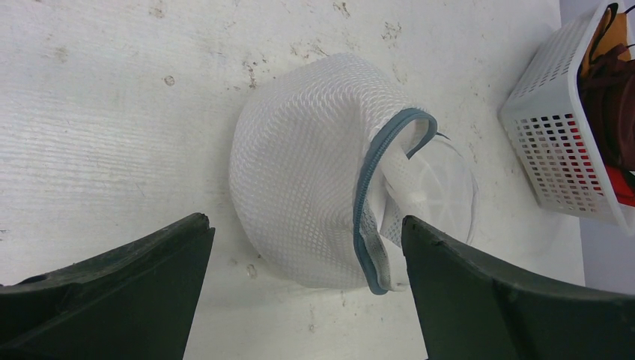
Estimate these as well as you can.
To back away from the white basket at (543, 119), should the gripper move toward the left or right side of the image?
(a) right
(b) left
(b) left
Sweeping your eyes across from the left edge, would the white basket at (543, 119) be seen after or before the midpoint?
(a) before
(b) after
(b) after
